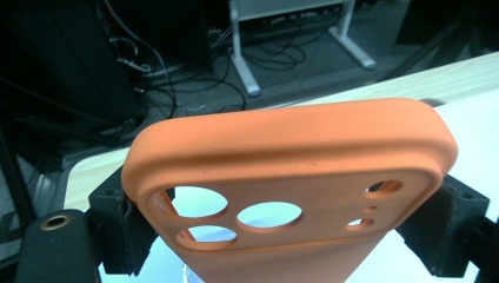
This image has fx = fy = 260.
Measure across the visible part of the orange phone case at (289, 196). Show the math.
Physical size ≈ 7.4 cm
Endpoints: (140, 210), (442, 183)
Apparent size = √((442 - 140)² + (210 - 183)²) = 303 px
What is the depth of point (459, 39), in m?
1.247
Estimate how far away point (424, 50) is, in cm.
132.8
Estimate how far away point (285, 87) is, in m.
1.465
